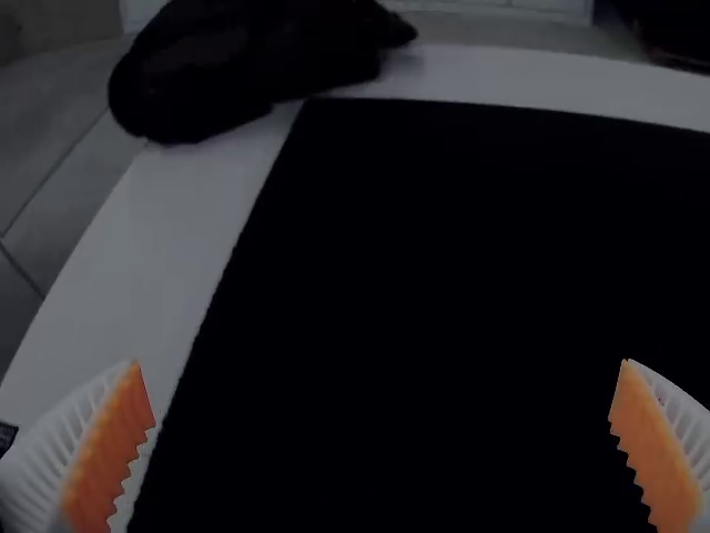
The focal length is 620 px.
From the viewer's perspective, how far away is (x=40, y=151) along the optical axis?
233.4cm

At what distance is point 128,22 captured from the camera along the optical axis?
3309 millimetres

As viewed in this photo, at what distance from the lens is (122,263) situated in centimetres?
58.2

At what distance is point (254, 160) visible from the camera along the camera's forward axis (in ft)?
2.337

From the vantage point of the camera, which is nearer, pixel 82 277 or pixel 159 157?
pixel 82 277

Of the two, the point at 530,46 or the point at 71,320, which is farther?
the point at 530,46

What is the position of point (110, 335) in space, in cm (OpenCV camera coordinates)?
(-25.5, 5.4, 51.0)

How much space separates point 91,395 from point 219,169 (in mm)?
632

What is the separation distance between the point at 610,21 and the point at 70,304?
3.596 metres

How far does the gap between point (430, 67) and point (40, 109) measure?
2.733m

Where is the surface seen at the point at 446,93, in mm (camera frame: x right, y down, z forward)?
(83, -258, 824)

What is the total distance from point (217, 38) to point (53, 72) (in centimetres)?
323.3

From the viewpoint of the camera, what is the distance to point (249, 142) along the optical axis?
0.743 meters

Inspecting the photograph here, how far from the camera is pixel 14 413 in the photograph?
17.24 inches

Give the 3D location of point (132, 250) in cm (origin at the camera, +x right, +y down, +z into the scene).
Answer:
(-27.0, -2.9, 59.8)

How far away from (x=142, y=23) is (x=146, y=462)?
367.1cm

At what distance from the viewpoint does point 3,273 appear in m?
1.718

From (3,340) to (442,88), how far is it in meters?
1.498

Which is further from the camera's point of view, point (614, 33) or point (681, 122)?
point (614, 33)

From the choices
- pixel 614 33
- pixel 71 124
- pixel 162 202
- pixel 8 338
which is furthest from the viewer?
pixel 614 33

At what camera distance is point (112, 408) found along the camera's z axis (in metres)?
0.104

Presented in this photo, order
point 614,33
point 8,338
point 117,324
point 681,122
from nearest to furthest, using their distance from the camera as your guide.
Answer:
point 117,324 < point 681,122 < point 8,338 < point 614,33

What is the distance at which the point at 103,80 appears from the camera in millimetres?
2877
